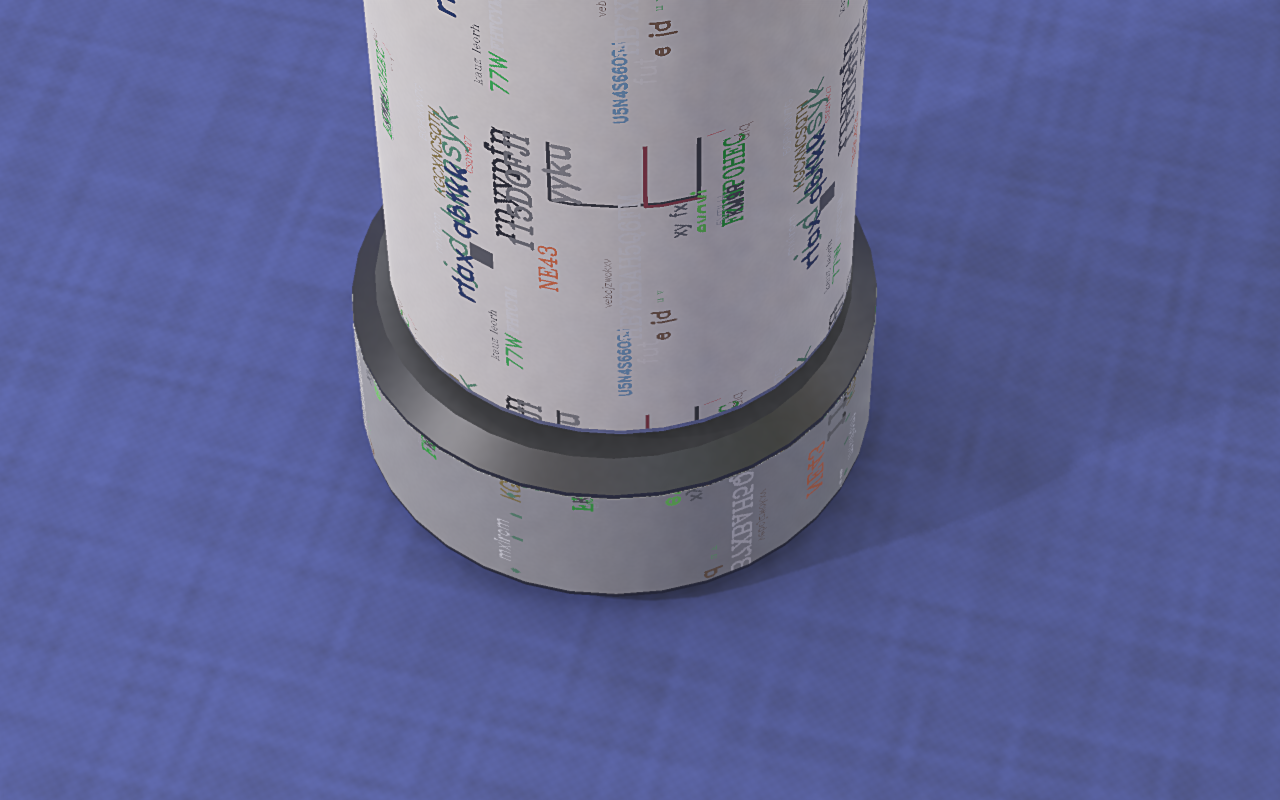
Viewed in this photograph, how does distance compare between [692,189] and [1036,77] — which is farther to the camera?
[1036,77]

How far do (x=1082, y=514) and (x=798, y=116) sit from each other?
110mm

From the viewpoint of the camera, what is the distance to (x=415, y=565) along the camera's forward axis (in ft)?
1.86

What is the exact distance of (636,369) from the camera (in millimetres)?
523

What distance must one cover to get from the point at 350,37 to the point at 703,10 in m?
0.19

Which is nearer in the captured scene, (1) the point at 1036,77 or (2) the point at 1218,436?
(2) the point at 1218,436

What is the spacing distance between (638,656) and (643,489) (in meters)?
0.03

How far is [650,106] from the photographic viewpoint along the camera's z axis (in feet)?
1.57

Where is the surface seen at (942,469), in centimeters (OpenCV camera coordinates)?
(5.0, 1.2, 58.0)

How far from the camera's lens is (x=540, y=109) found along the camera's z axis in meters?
0.48

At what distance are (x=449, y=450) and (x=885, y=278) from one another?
0.10 metres

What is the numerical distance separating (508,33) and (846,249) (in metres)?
0.09

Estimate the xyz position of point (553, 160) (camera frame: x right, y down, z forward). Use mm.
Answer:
(-12, -34, 489)

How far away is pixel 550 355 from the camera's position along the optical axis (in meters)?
0.52

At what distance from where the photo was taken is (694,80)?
0.48m

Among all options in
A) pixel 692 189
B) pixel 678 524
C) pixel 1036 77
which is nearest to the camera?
pixel 692 189

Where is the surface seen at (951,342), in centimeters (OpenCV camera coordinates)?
(5.3, -1.0, 59.7)

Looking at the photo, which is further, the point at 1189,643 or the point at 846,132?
the point at 1189,643

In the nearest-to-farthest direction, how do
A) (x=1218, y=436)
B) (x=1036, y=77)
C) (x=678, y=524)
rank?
1. (x=678, y=524)
2. (x=1218, y=436)
3. (x=1036, y=77)

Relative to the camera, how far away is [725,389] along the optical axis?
0.53 m

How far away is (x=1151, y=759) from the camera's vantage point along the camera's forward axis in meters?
0.54

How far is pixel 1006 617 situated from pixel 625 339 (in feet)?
0.28

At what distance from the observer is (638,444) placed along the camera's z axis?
1.769ft
